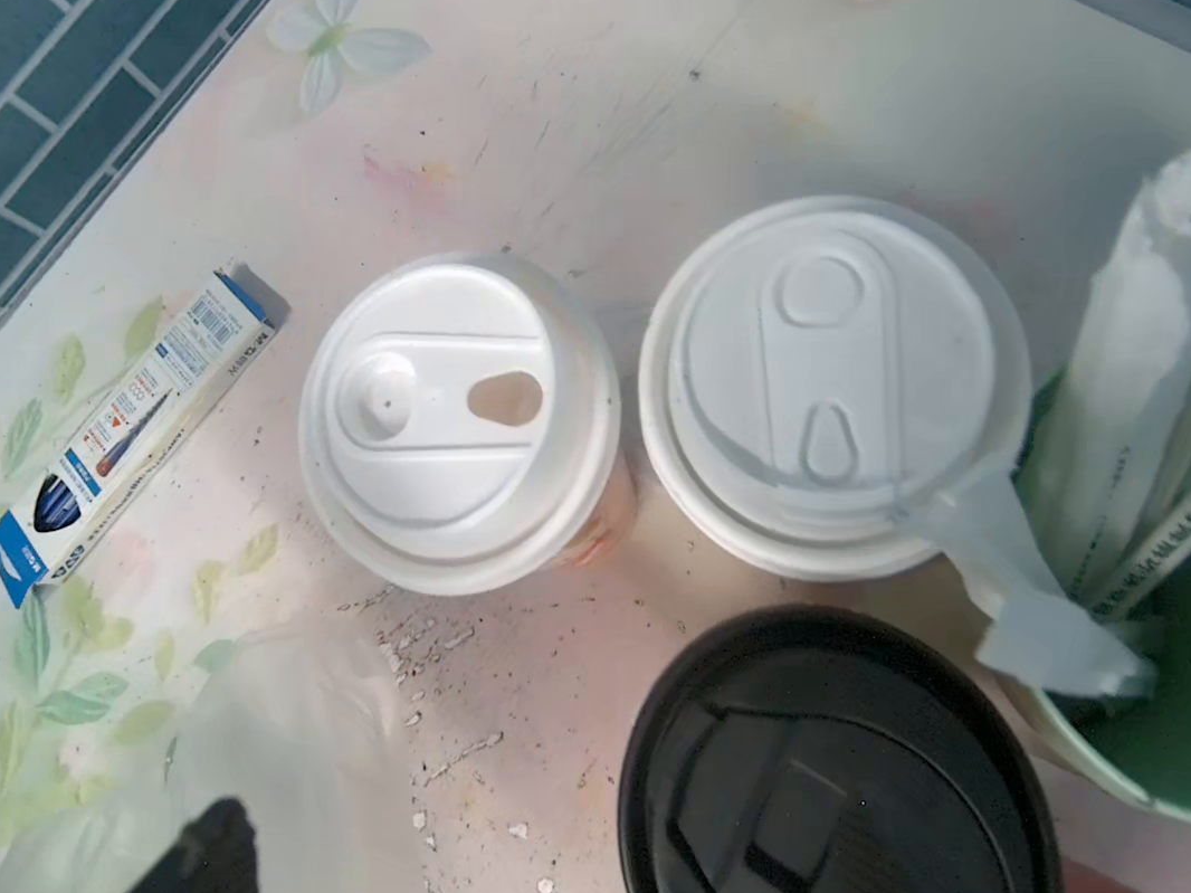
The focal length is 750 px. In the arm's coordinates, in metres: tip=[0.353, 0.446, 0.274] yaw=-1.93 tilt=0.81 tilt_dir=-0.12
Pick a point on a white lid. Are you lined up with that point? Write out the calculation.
White lid: pixel (453, 497)
Spot straight below the gripper: (615, 751)
Offset right in the image ≈ -0.040 m
Offset up in the image ≈ 0.055 m
Image right, in the arm's axes = (cos(yaw), sin(yaw)) = (cos(-1.93), sin(-1.93)) = (-0.352, -0.936)
Image up, in the arm's axes = (-sin(yaw), cos(yaw)) = (0.936, -0.352)
Move = offset right × image right + offset up × image up = -0.040 × (-0.352, -0.936) + 0.055 × (0.936, -0.352) = (0.066, 0.018) m
Goal = tip + move = (0.353, 0.446) + (0.066, 0.018) = (0.419, 0.464) m
Distance to move = √(0.066² + 0.018²) = 0.068 m
Lined up (within 0.02 m)? 0.068 ≥ 0.02, so no
